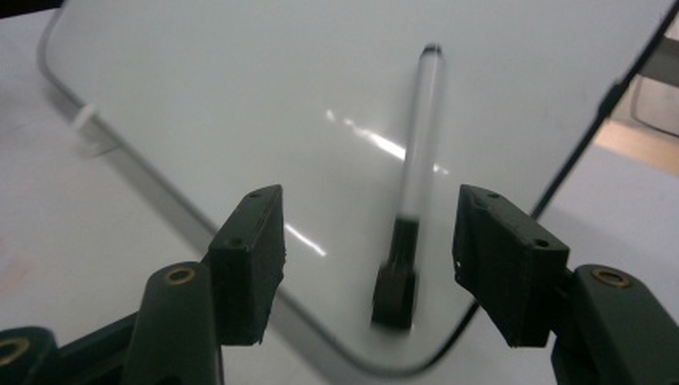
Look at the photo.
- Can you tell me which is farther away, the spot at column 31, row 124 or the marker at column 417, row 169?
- The spot at column 31, row 124.
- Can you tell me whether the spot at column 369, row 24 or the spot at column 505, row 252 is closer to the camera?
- The spot at column 505, row 252.
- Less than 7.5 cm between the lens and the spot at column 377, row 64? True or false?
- False.
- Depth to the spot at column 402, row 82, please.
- 16.2 cm.
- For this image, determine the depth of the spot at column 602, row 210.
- 26.1 cm.
